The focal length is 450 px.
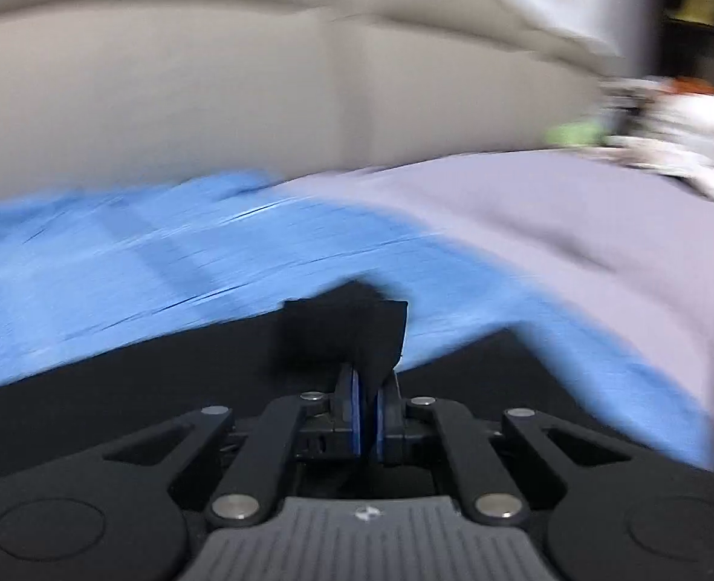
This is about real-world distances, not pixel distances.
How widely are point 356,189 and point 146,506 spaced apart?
536 millimetres

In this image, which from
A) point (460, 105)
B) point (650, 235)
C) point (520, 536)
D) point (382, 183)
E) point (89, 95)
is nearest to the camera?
point (520, 536)

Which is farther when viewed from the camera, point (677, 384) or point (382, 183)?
point (382, 183)

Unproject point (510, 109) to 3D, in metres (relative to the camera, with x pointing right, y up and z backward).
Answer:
(0.364, 0.425, -0.964)

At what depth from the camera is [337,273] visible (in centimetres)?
31.2

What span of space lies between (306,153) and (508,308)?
44.6 cm

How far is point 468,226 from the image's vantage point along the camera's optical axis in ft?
1.574

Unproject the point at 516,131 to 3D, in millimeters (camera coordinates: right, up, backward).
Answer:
(378, 376, -980)

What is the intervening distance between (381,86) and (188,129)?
359 millimetres

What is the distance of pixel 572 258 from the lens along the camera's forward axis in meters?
0.457

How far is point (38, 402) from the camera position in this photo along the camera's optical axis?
0.548ft

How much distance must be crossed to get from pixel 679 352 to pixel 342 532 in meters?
0.366

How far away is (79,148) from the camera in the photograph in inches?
16.43

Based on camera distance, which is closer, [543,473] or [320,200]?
[543,473]

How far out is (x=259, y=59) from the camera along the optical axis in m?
0.557

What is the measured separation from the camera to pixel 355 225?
0.395 m

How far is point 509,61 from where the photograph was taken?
96.3 centimetres

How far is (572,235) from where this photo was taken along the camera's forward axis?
1.599 feet

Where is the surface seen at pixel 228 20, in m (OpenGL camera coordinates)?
(-0.178, 0.365, -0.520)

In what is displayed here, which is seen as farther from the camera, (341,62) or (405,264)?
(341,62)

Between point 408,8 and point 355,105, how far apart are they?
0.253 metres

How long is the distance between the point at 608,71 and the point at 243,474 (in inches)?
76.48

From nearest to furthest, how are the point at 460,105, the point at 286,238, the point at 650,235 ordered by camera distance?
the point at 286,238
the point at 650,235
the point at 460,105
